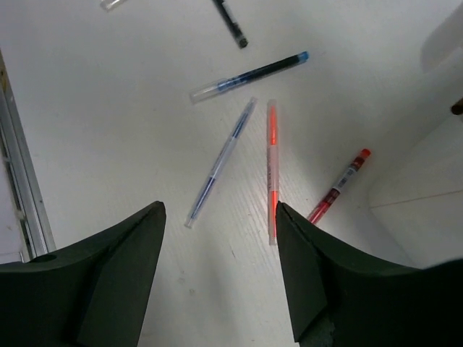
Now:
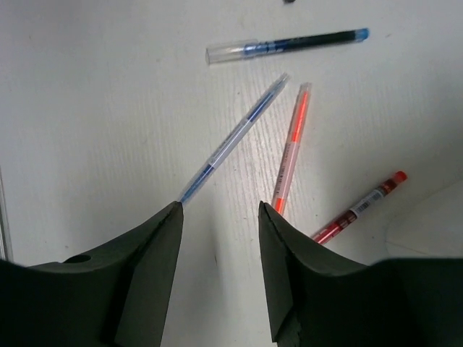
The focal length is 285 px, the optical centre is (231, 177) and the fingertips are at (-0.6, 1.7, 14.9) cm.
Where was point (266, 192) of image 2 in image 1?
[261, 190]
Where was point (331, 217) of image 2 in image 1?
[319, 198]
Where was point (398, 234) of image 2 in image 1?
[379, 199]
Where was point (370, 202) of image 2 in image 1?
[347, 178]
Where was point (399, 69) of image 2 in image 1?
[339, 74]
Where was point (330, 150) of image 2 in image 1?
[304, 145]
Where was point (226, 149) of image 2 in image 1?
[221, 162]
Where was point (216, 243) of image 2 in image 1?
[230, 239]
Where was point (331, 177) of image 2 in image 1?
[310, 166]
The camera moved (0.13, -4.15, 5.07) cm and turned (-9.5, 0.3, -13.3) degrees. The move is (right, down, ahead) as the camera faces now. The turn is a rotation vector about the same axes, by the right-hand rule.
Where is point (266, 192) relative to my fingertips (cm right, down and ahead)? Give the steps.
In image 1: (261, 190)
Lens distortion: small
With the camera's turn undone = (261, 190) rotated by (9.5, -0.3, 13.3) degrees = (261, 149)
Parallax in y = 149 - 192 = -43 px
Pixels from centre = 149 - 177 = -28 px
Depth = (focal length * move down - pixels from centre * move ahead) / parallax = (285 * (-4.15) - (-28) * 5.07) / (-43) = (-1182.75 - (-141.96)) / (-43) = -1040.79 / (-43) = 24.2 cm
Right of the camera = (x - centre x) * depth / focal length = (266 - 231) * 24.2 / 285 = 3.0 cm
Down from the camera = (y - centre y) * depth / focal length = (192 - 177) * 24.2 / 285 = 1.3 cm
From the fingertips = (right, down, depth) - fingertips = (3.0, 1.3, 24.2) - (-0.6, 1.7, 14.9) = (3.6, -0.4, 9.3) cm
Between the fingers? no
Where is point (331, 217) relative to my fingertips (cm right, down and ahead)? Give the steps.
In image 1: (319, 198)
Lens distortion: small
With the camera's turn undone = (319, 198) rotated by (9.5, -0.3, 13.3) degrees = (315, 171)
Parallax in y = 171 - 217 = -46 px
Pixels from centre = 171 - 177 = -6 px
Depth = (focal length * move down - pixels from centre * move ahead) / parallax = (285 * (-4.15) - (-6) * 5.07) / (-46) = (-1182.75 - (-30.42)) / (-46) = -1152.33 / (-46) = 25.1 cm
Right of the camera = (x - centre x) * depth / focal length = (331 - 231) * 25.1 / 285 = 8.8 cm
Down from the camera = (y - centre y) * depth / focal length = (217 - 177) * 25.1 / 285 = 3.5 cm
From the fingertips = (right, down, depth) - fingertips = (8.8, 3.5, 25.1) - (-0.6, 1.7, 14.9) = (9.4, 1.8, 10.2) cm
Between the fingers? no
